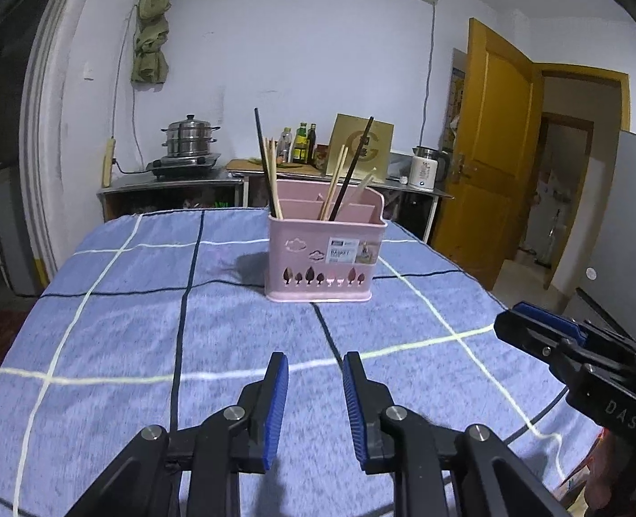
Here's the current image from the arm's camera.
The basket at [321, 261] lies at roughly 344 mm from the camera.
From the viewpoint of this photo, the spot at pixel [146, 381] is 202 mm away.
The distance between the lens and the spot at pixel [147, 153] is 1400 mm.
In this image, the depth of the spot at pixel [482, 124] is roughly 1331 mm.
Comparing the spot at pixel [220, 268] with the spot at pixel [158, 135], the nearer to the camera is the spot at pixel [220, 268].
From where the picture was taken, the spot at pixel [286, 277] is about 350 mm away.
The spot at pixel [359, 255] has a depth from the camera of 349 mm.
